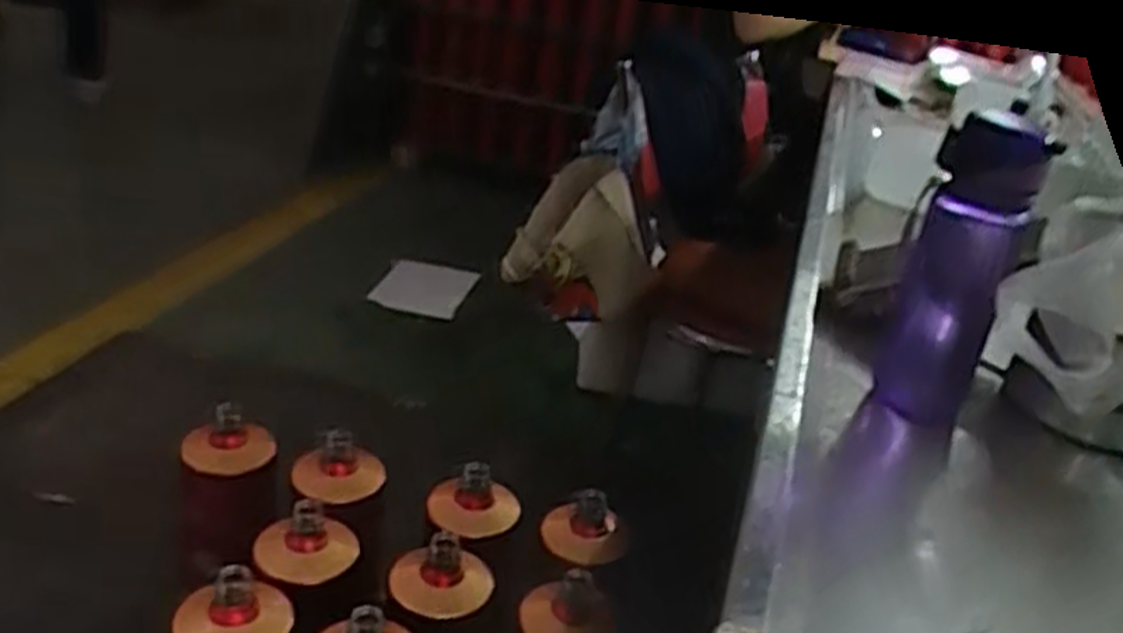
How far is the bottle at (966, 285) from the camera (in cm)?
75.8
